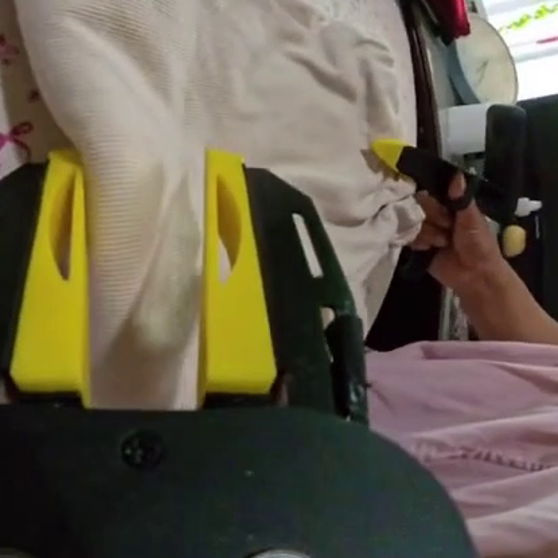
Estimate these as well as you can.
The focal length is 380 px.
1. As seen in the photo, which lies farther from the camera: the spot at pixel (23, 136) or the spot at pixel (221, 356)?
spot at pixel (23, 136)
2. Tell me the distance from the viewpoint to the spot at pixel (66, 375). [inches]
2.5
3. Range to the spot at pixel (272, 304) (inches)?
3.4
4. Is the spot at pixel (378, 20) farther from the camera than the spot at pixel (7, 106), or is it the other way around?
spot at pixel (378, 20)
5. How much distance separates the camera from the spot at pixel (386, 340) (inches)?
42.0
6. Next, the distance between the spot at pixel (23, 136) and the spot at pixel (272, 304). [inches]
5.7
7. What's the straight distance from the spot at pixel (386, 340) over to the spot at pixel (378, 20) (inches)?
30.7
